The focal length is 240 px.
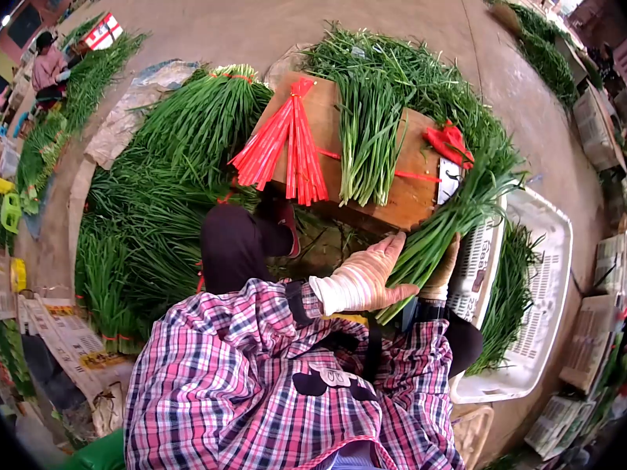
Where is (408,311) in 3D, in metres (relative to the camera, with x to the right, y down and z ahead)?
(0.162, 0.133, 0.376)

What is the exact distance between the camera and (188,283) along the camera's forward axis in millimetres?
684

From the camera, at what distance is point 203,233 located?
0.423m

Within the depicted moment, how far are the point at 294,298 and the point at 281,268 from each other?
0.549 m

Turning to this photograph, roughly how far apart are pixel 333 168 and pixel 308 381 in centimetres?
47.2

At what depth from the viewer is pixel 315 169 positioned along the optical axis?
22.89 inches

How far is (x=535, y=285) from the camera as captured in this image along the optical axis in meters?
0.649

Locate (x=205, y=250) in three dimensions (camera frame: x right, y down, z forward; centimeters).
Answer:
(-20.2, 3.1, 42.0)

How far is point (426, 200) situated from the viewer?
0.573m

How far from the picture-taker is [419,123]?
59.5cm

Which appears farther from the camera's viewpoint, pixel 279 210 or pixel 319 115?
pixel 279 210

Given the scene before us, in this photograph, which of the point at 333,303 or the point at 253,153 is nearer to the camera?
the point at 333,303

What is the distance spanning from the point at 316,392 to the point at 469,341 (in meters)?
0.349

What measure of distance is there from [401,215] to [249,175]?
15.32 inches

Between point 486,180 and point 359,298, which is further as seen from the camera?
point 486,180

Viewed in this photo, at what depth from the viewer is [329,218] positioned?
0.841 m

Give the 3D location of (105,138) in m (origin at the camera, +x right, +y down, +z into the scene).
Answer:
(-0.841, -0.373, 0.635)

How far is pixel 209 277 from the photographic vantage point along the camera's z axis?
1.383 ft

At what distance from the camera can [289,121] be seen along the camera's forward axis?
1.925 feet

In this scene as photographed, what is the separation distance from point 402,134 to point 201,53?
1278mm

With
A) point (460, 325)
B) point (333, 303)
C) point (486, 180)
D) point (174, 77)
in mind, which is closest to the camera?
point (333, 303)

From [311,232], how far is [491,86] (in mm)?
1454

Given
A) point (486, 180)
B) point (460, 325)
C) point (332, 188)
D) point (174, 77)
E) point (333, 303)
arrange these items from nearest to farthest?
point (333, 303) → point (486, 180) → point (460, 325) → point (332, 188) → point (174, 77)
